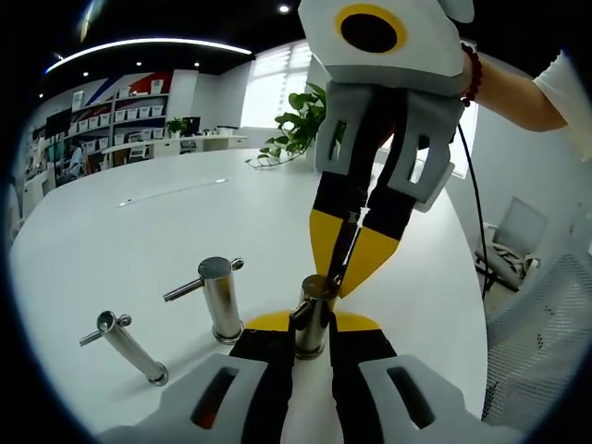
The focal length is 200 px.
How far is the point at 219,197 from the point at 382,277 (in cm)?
31.5

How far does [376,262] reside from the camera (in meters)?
0.116

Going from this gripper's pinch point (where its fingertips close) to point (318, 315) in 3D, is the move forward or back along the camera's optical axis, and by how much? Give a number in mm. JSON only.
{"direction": "back", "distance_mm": 18}

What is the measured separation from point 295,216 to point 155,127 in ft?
16.786

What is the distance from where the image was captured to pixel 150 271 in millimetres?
148

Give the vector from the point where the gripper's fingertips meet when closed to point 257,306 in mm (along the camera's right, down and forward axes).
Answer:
(-47, 9, 34)

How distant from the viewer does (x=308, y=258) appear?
0.224m

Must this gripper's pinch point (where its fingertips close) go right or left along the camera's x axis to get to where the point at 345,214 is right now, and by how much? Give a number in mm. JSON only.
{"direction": "right", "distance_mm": 20}

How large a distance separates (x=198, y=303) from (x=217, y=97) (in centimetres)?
563.2

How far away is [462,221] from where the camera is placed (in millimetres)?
1697

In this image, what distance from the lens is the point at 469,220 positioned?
1.633 meters

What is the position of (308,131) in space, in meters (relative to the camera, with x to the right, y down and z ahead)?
(-0.002, -0.337, 0.648)

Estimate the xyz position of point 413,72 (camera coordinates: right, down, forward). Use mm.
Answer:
(50, -72, 61)

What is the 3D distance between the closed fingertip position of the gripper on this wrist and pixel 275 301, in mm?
56

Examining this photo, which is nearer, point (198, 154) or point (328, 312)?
point (328, 312)

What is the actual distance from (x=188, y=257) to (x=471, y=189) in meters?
2.376

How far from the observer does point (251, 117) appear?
3.425 metres

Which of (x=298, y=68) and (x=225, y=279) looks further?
(x=298, y=68)

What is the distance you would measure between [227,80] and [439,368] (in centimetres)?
559.3

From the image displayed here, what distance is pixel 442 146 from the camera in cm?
8.0

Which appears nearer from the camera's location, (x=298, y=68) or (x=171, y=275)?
(x=171, y=275)

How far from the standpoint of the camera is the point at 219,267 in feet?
0.310

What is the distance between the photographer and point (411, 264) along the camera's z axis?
244mm

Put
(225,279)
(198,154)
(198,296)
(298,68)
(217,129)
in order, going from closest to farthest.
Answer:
(225,279) < (198,296) < (198,154) < (298,68) < (217,129)

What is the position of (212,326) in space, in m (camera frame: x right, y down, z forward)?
(-0.074, 0.077, 0.121)

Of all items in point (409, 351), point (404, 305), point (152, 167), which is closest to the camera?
point (409, 351)

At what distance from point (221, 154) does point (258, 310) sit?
888 millimetres
